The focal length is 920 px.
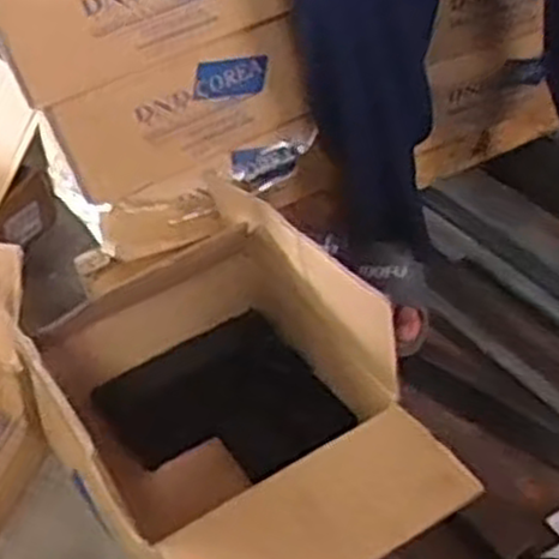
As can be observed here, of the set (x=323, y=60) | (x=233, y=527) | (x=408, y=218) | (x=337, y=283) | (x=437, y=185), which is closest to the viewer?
(x=233, y=527)

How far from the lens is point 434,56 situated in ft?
3.515

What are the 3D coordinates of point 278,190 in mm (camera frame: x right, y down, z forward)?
(-1, -105, 1073)

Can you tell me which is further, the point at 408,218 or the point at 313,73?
the point at 408,218

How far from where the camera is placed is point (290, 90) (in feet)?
3.330

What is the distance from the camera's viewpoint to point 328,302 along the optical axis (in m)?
0.953

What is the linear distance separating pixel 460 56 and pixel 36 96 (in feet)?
1.620

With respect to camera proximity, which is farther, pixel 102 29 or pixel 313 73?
pixel 313 73

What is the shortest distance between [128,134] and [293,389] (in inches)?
14.45

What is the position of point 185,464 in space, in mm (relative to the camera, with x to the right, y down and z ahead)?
(-104, 205, 1035)

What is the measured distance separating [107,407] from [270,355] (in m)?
0.203

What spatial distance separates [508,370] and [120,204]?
19.24 inches

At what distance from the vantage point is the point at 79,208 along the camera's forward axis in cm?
111.0

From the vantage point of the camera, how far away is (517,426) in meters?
1.019

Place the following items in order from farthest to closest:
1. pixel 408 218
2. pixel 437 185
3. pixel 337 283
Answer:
pixel 437 185, pixel 408 218, pixel 337 283

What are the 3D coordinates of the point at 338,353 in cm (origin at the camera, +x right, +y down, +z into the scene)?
(6.5, 8.0, 100.8)

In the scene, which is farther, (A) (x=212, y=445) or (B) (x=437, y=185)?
(B) (x=437, y=185)

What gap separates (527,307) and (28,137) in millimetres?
750

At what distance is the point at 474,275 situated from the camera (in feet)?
3.717

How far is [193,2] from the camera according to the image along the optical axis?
2.943 feet

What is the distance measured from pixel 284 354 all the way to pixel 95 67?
1.375 ft

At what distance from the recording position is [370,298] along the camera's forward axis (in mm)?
867

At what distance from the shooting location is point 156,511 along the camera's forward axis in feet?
3.323
